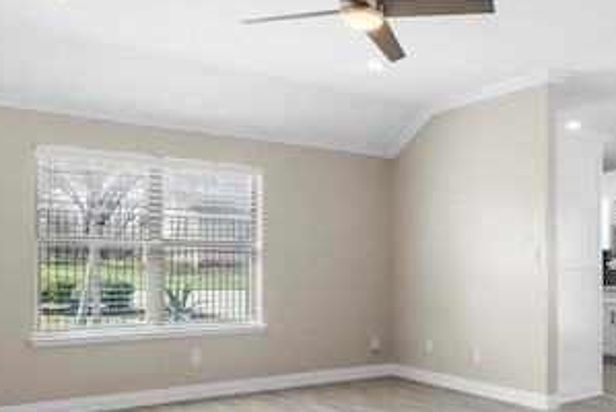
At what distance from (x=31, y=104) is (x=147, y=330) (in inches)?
79.6

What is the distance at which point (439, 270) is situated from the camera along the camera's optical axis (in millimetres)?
6252

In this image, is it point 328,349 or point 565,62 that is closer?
point 565,62

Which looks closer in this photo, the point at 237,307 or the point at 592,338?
the point at 592,338

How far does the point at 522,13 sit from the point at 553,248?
198 cm

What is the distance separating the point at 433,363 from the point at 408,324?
0.56 meters

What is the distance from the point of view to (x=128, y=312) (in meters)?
5.95

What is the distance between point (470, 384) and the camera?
569 cm

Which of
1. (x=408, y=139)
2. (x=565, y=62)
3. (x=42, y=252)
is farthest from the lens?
(x=408, y=139)

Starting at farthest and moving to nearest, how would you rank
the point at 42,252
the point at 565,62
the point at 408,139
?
the point at 408,139, the point at 42,252, the point at 565,62

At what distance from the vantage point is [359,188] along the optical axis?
6970mm

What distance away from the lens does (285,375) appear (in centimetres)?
638

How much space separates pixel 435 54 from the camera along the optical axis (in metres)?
4.86

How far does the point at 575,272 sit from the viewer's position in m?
5.32

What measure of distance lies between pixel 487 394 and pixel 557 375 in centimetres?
73

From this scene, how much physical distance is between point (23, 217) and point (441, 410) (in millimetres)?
3629

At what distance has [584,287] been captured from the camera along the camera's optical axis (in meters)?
5.36

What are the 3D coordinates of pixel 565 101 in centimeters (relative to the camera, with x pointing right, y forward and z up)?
(242, 582, 99)

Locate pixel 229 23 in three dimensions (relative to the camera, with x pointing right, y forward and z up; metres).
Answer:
(-0.47, 4.50, 1.17)

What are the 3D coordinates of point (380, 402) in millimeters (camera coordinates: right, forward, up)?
(630, 5462, -1717)

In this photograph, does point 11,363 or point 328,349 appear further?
point 328,349

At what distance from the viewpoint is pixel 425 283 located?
6.44m

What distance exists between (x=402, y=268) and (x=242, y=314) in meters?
1.74
